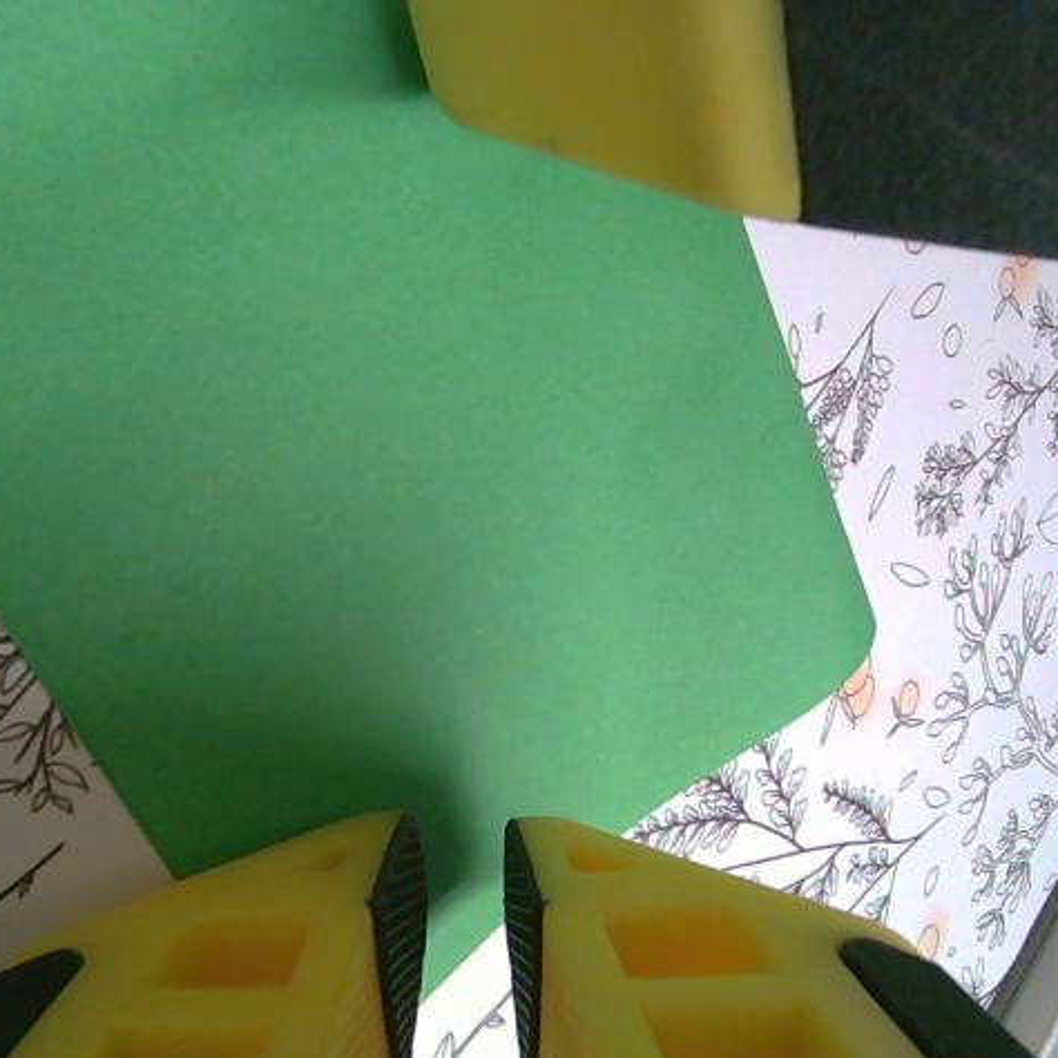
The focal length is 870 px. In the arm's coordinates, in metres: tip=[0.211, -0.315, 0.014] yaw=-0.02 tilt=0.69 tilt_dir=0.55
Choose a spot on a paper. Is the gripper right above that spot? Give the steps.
Paper: at (324, 447)
Going straight down, the gripper lands at: (442, 844)
Error right in the picture ≈ -0.013 m
Error up in the picture ≈ 0.044 m
Picture right, in the arm's axes = (cos(yaw), sin(yaw)) = (cos(-0.02), sin(-0.02)) = (1.000, -0.020)
Picture up, in the arm's axes = (-sin(yaw), cos(yaw)) = (0.020, 1.000)
Move = error right * picture right + error up * picture up = -0.013 * (1.000, -0.020) + 0.044 * (0.020, 1.000) = (-0.012, 0.044) m
Target = tip + move = (0.211, -0.315) + (-0.012, 0.044) = (0.199, -0.271) m
Distance to move = sqrt((-0.012)^2 + 0.044^2) = 0.046 m
Lined up (within 0.02 m)? 0.046 >= 0.02, so no
